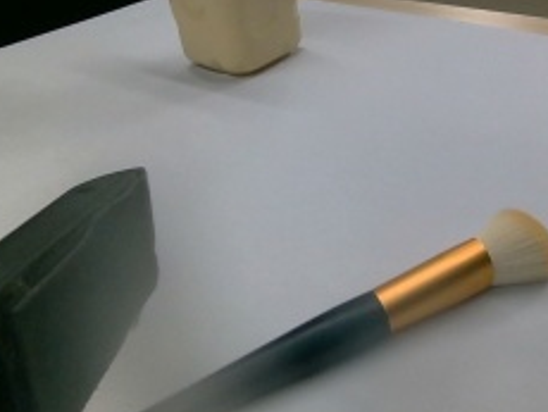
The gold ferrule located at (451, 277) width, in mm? 18 mm
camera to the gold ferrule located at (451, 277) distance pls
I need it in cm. 19 cm
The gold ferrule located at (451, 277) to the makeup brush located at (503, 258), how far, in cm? 2 cm
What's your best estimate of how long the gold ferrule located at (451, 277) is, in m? 0.04 m
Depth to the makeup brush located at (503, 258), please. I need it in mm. 198 mm
